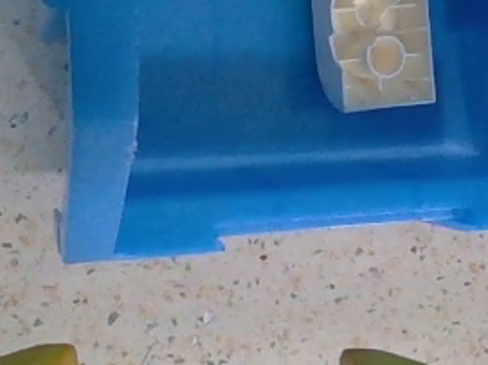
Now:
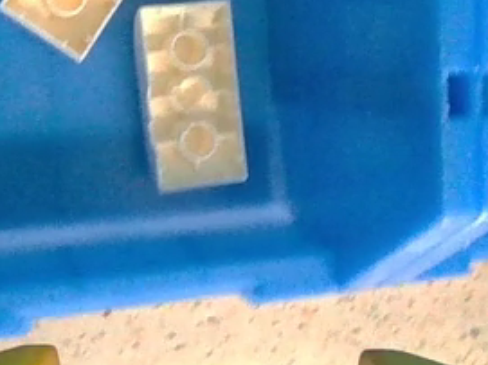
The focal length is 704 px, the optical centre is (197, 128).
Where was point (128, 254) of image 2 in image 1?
[315, 176]
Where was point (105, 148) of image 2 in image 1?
[271, 69]
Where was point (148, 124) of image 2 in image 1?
[326, 41]
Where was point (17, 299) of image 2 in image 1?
[213, 209]
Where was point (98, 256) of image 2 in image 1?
[281, 177]
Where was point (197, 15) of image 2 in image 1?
out of view
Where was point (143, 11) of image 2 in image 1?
out of view
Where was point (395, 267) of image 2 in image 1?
out of view
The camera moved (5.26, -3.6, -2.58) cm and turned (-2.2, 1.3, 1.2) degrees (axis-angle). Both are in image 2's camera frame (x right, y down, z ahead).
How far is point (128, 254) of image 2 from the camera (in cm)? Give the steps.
Same point in image 1: (315, 176)
Lens distortion: small
Corrected for the turn = (315, 176) rotated by (2.2, -1.3, -1.2) degrees = (299, 146)
Parallax in x = 299 - 128 = 171 px
Pixels from centre = 299 - 197 = 102 px
Depth = (focal length * move right - pixels from centre * move ahead) / parallax = (704 * 5.26 - 102 * (-2.58)) / 171 = (3703.04 - (-263.16)) / 171 = 3966.2 / 171 = 23.2 cm
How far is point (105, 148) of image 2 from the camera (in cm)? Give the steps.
Same point in image 1: (271, 69)
Lens distortion: small
Corrected for the turn = (271, 69) rotated by (2.2, -1.3, -1.2) degrees = (254, 40)
Parallax in x = 254 - 105 = 149 px
Pixels from centre = 254 - 197 = 57 px
Depth = (focal length * move right - pixels from centre * move ahead) / parallax = (704 * 5.26 - 57 * (-2.58)) / 149 = (3703.04 - (-147.06)) / 149 = 3850.1 / 149 = 25.8 cm
